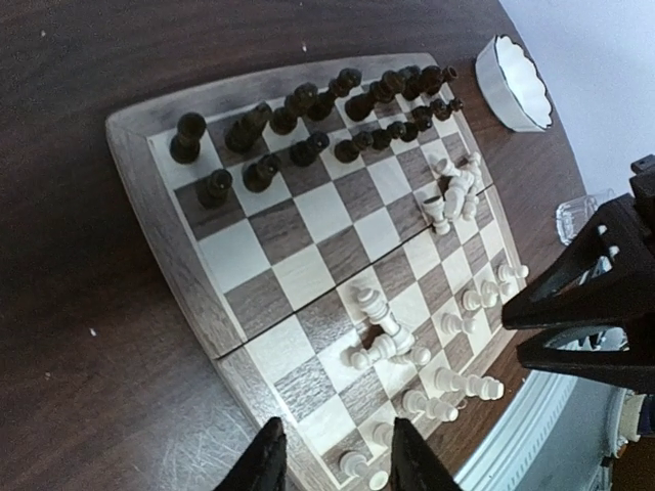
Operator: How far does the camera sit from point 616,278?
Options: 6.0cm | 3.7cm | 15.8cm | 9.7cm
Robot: 9.7cm
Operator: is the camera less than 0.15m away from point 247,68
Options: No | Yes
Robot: No
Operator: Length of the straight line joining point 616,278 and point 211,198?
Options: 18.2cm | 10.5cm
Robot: 18.2cm
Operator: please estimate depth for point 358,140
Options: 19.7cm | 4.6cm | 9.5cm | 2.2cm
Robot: 19.7cm
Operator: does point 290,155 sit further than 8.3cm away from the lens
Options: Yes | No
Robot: Yes
